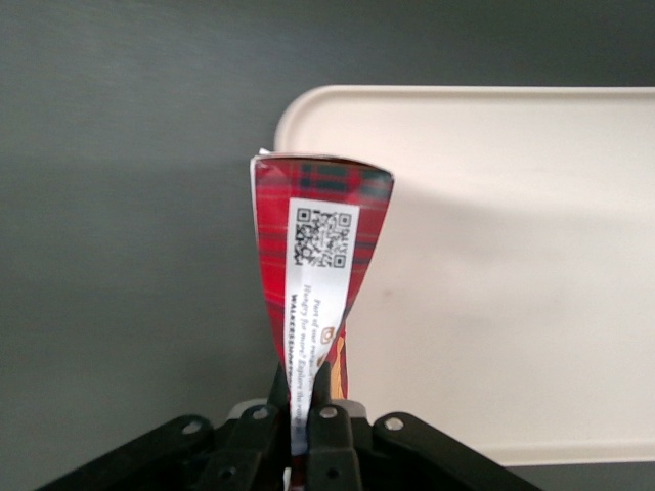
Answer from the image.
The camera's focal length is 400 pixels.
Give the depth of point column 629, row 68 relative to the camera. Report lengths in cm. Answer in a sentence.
The camera is separated from point column 629, row 68 by 24.1 cm.

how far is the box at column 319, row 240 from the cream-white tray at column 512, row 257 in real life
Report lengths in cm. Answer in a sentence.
As the crow flies, the cream-white tray at column 512, row 257 to the box at column 319, row 240 is 19.6 cm.

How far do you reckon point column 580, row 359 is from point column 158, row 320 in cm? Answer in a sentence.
A straight line from point column 580, row 359 to point column 158, row 320 would be 30.2 cm long.

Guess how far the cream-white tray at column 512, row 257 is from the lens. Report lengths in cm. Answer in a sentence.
The camera sees the cream-white tray at column 512, row 257 at a depth of 26.6 cm.

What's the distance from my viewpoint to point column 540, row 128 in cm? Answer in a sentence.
The photo places point column 540, row 128 at a depth of 24.6 cm.

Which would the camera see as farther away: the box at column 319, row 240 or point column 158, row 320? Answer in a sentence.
Comparing point column 158, row 320 and the box at column 319, row 240, the more distant object is point column 158, row 320.

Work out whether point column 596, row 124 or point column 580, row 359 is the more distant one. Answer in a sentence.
Looking at point column 596, row 124 and point column 580, row 359, the one further back is point column 580, row 359.

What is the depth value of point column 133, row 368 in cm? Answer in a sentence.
Seen from the camera, point column 133, row 368 lies at a depth of 27.6 cm.

